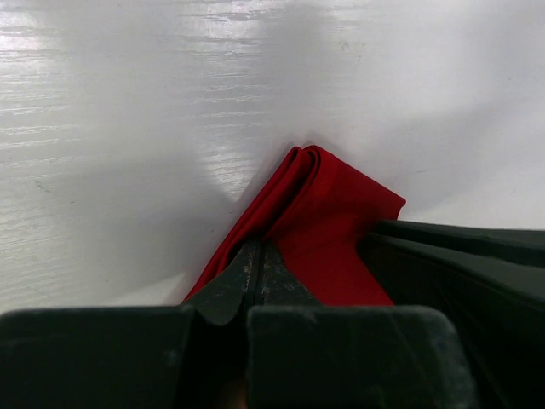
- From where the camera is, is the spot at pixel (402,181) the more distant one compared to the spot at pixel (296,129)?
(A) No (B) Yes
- B
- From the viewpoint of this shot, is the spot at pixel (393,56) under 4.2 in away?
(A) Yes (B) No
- B
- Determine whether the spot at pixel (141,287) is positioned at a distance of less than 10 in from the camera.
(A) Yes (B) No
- A
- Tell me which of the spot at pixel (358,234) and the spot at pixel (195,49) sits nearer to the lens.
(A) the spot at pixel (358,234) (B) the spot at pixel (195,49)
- B
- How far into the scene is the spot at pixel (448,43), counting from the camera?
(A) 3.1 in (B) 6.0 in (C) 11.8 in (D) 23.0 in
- B
